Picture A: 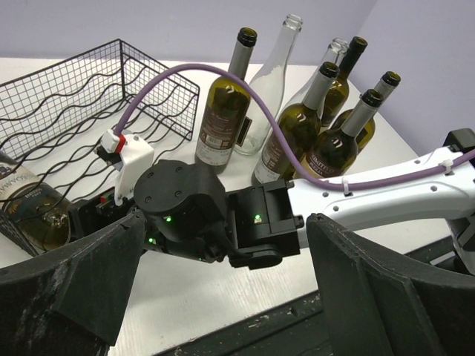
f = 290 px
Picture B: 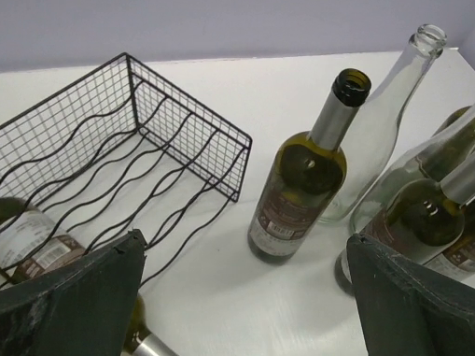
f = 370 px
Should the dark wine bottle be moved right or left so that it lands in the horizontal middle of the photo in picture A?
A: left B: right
B
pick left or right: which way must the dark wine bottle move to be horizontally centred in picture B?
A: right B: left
A
